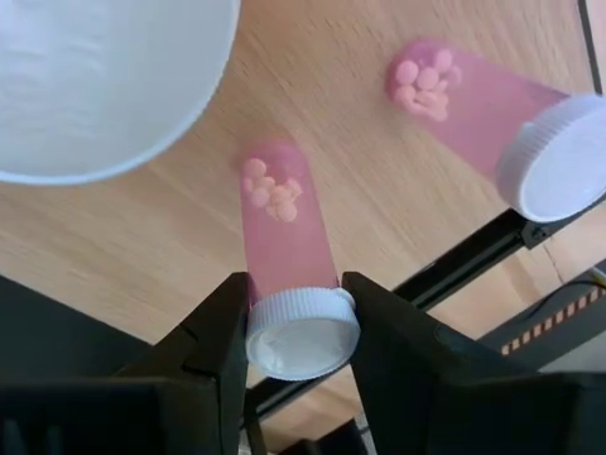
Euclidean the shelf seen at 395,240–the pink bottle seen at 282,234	9 cm
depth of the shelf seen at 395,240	18 cm
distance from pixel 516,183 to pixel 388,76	6 cm
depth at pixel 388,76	13 cm
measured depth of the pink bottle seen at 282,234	10 cm
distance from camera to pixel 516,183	9 cm
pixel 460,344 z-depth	7 cm
